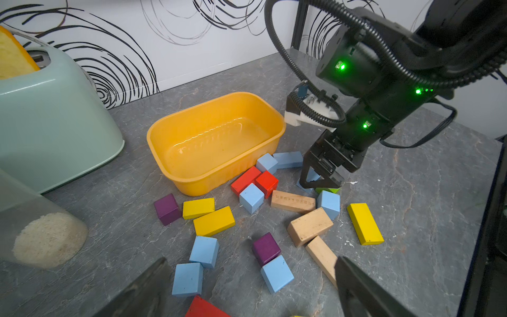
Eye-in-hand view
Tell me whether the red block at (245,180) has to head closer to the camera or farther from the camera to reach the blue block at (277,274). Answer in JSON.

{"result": "closer"}

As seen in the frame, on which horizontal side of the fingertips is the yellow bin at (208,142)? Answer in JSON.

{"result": "left"}

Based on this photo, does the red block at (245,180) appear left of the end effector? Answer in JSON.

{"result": true}

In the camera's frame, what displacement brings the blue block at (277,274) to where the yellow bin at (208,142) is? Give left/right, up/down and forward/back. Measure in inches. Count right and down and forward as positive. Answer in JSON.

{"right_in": -5.0, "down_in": -6.7, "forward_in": 6.7}

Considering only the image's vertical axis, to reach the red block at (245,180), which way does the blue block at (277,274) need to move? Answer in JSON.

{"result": "up"}

